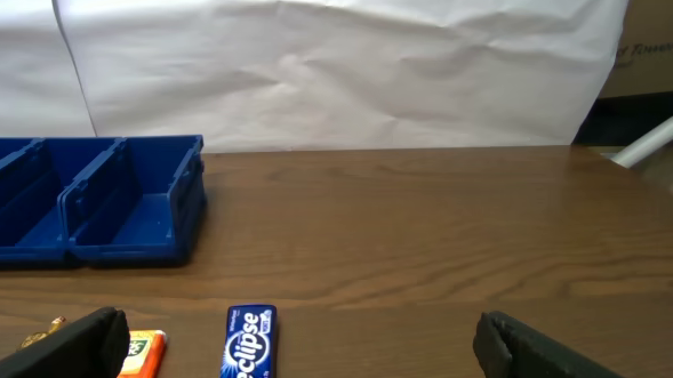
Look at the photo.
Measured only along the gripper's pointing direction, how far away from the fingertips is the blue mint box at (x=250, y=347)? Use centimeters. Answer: The blue mint box at (x=250, y=347): 10.8 centimeters.
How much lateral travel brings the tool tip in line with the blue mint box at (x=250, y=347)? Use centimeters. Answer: It's 4.1 centimeters to the left.
